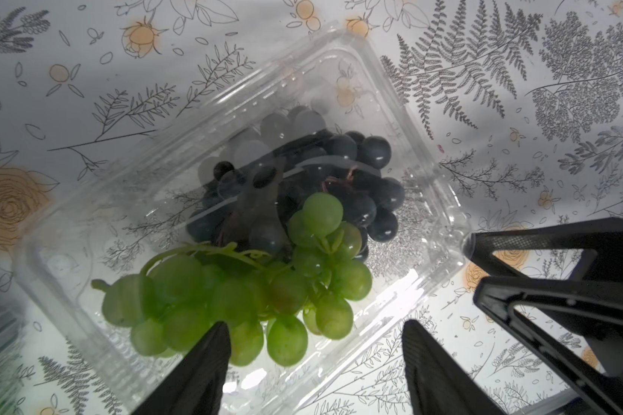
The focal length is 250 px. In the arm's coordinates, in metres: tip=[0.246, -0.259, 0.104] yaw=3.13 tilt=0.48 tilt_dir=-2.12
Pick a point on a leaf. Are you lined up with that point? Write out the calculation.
Leaf: at (219, 13)
Going straight down, the gripper lands at: (280, 255)
Offset right in the picture ≈ -0.037 m
Offset up in the picture ≈ 0.152 m
Picture right, in the arm's axes = (cos(yaw), sin(yaw)) = (cos(3.13), sin(3.13)) = (-1.000, 0.012)
Picture up, in the arm's axes = (-sin(yaw), cos(yaw)) = (-0.012, -1.000)
Move = offset right * picture right + offset up * picture up = -0.037 * (-1.000, 0.012) + 0.152 * (-0.012, -1.000) = (0.035, -0.152) m
New position = tip + move = (0.246, -0.259) + (0.035, -0.152) = (0.281, -0.411) m
Distance to move = sqrt(0.035^2 + (-0.152)^2) = 0.156 m
Lined up (within 0.02 m)? 0.156 >= 0.02, so no
